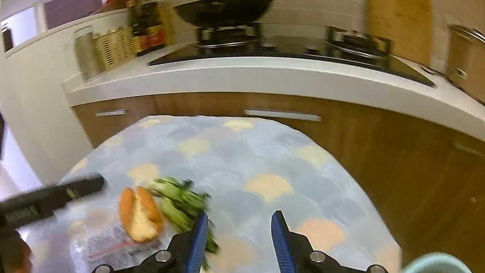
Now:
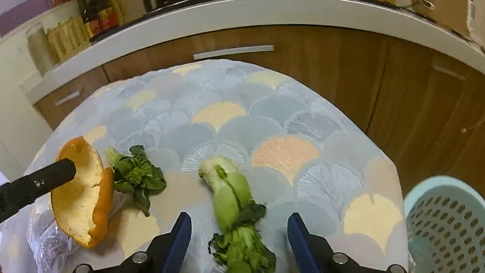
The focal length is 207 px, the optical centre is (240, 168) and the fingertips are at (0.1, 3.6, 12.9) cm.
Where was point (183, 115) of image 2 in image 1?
[236, 179]
